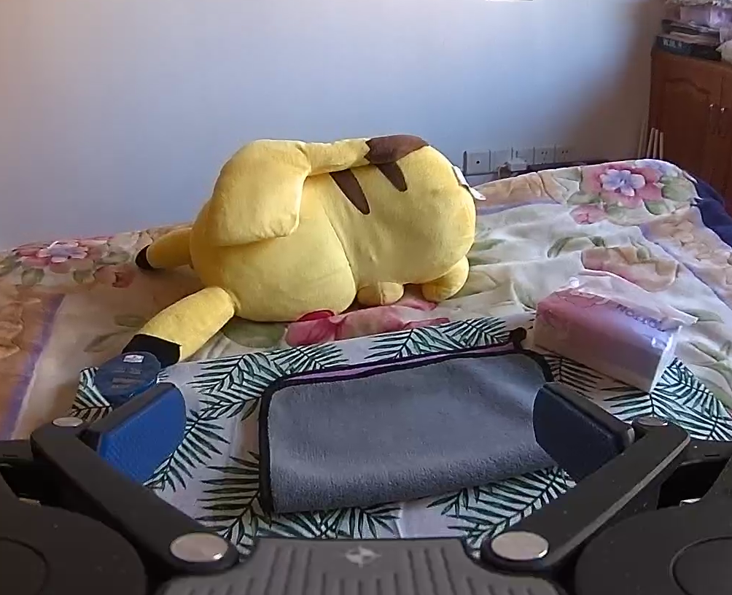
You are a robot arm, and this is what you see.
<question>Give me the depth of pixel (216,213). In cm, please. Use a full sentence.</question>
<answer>In this image, the depth of pixel (216,213) is roughly 60.9 cm.</answer>
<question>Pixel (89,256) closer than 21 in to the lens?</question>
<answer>no</answer>
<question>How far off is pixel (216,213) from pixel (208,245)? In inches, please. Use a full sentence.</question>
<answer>The actual distance between pixel (208,245) and pixel (216,213) is close to 2.1 in.</answer>
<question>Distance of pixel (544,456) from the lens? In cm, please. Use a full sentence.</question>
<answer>In camera coordinates, pixel (544,456) has a depth of 43.5 cm.</answer>
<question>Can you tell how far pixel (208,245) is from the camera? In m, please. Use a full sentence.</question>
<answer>The range from the camera to pixel (208,245) is 0.646 m.</answer>
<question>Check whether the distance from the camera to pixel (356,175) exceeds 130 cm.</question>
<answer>no</answer>
